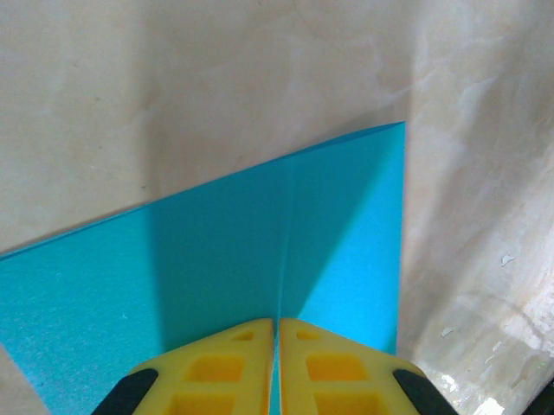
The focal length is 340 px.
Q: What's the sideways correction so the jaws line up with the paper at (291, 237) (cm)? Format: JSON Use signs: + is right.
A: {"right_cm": 0.4}
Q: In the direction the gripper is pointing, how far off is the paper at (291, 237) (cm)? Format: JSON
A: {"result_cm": 0.7}
